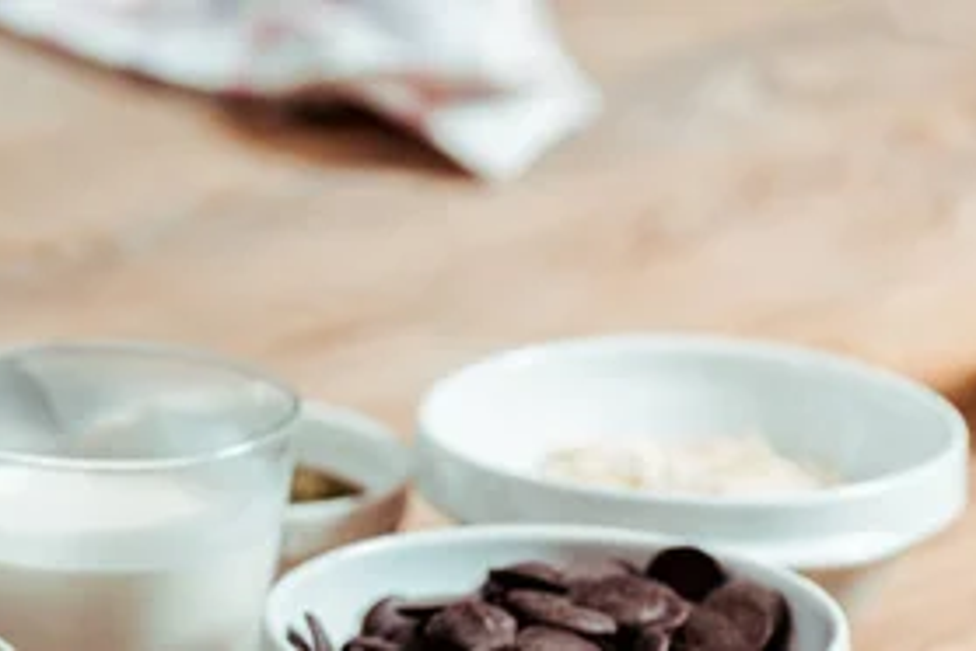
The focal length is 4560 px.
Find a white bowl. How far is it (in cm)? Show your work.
Location: (704, 400)
Edge pixels: (425, 414), (963, 470)
Size in the image = √((963 - 425)² + (470 - 414)²) = 541 px
Actual size ≈ 18.8 cm
Distance = focal length × actual size / size in the image = 4560 × 18.8 / 541 = 158.5 cm
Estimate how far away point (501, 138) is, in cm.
210.6
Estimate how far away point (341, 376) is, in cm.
180.0
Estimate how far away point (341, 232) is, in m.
2.006
